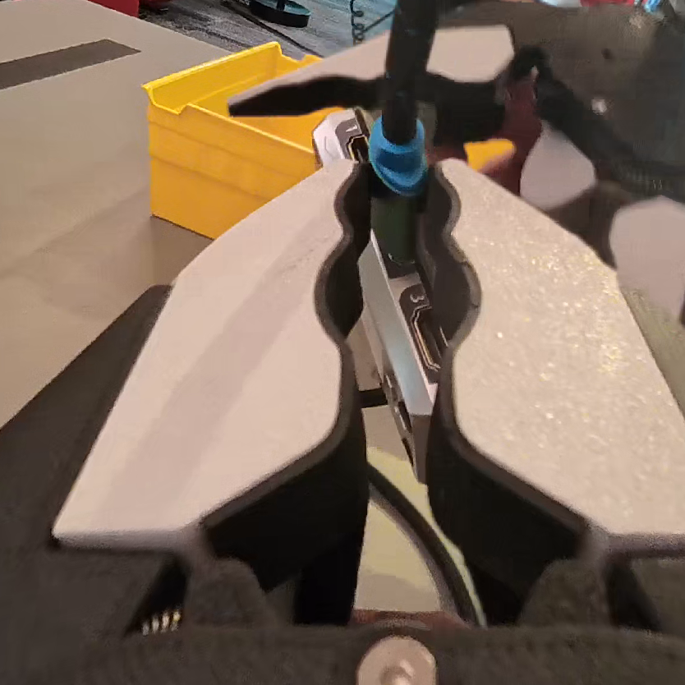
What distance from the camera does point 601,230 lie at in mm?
190

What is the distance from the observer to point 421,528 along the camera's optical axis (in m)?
0.348

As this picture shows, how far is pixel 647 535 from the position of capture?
0.212 feet

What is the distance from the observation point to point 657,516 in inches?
2.59

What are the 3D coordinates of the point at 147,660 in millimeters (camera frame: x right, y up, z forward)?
(-14, -23, 57)

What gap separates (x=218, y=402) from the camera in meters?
0.080

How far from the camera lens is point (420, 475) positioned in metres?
0.152

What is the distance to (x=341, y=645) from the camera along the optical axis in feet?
0.185

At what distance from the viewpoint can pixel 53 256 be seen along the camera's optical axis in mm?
447

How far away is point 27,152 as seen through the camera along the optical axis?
1.771 feet

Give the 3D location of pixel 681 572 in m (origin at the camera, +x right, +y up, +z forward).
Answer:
(0.031, -0.020, 0.062)
